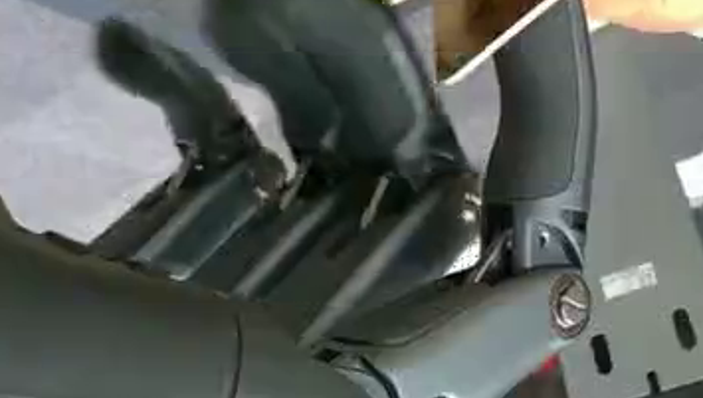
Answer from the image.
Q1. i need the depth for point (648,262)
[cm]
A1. About 102.2 centimeters from the camera.

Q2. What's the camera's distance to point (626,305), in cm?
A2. I'd estimate 101.3 centimeters.

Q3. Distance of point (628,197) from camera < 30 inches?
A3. No.

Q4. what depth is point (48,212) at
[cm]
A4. It's 269.1 centimeters away.

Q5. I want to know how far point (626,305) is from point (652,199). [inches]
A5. It comes to 5.7 inches.

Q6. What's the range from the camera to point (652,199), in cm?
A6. Maybe 105.5 centimeters.

